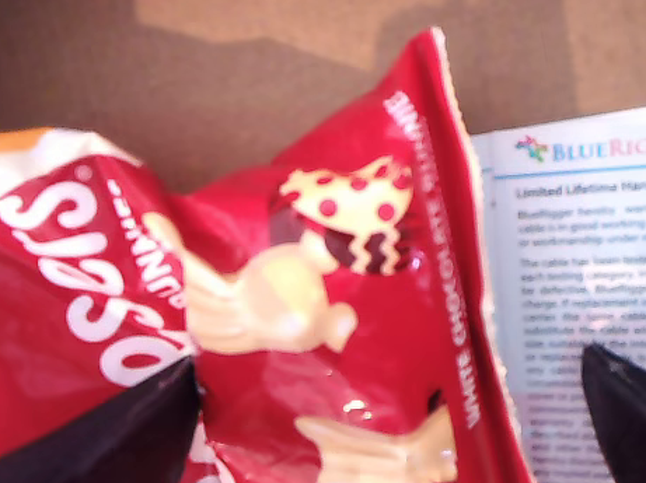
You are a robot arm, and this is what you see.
How far from the camera would you say the crumpled red-yellow bag at 318,322 is? Measure in metres. Return JSON.
Answer:
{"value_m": 0.101}
Estimate the true distance between the crumpled red-yellow bag at 318,322 and the point at 285,318. Measure in metres. Return JSON.
Answer:
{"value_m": 0.005}
how far is the point at 248,6 from the point at 10,17 in real life
Measure in metres. Return JSON.
Answer:
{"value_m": 0.058}
Tell me how far it is between the point at 583,9 and the point at 534,293. Measure in metres. Return JSON.
Answer:
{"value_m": 0.059}
What's the distance to the point at 534,293 from the camera position? Measure in metres. Return JSON.
Answer:
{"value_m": 0.134}
